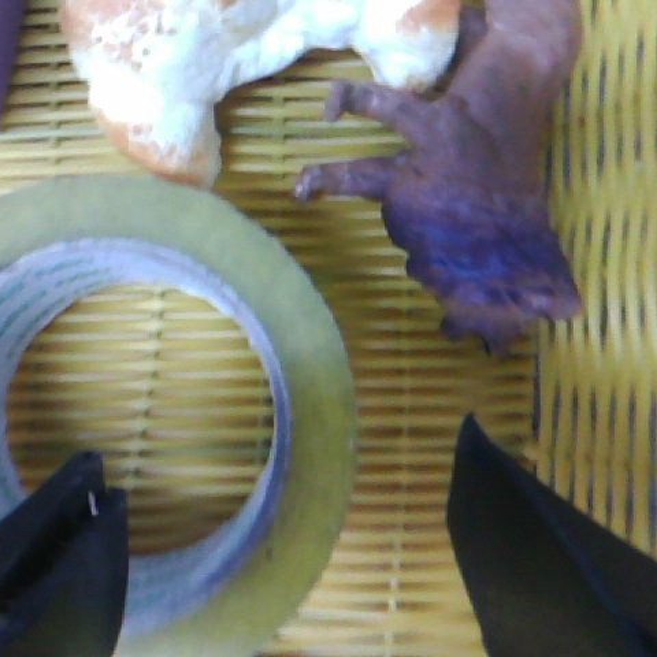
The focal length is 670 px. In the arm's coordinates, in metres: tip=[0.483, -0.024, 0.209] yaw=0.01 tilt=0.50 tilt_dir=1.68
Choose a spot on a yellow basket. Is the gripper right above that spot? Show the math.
Yellow basket: at (604, 397)
Spot straight below the gripper: (292, 479)
Offset right in the picture ≈ 0.077 m
Offset up in the picture ≈ 0.016 m
Picture right, in the arm's axes = (cos(yaw), sin(yaw)) = (cos(0.01), sin(0.01)) = (1.000, 0.010)
Picture up, in the arm's axes = (-sin(yaw), cos(yaw)) = (-0.010, 1.000)
Move = offset right * picture right + offset up * picture up = 0.077 * (1.000, 0.010) + 0.016 * (-0.010, 1.000) = (0.077, 0.017) m
Target = tip + move = (0.483, -0.024) + (0.077, 0.017) = (0.560, -0.007) m
Distance to move = sqrt(0.077^2 + 0.017^2) = 0.079 m
Lined up (within 0.02 m)? 0.079 >= 0.02, so no
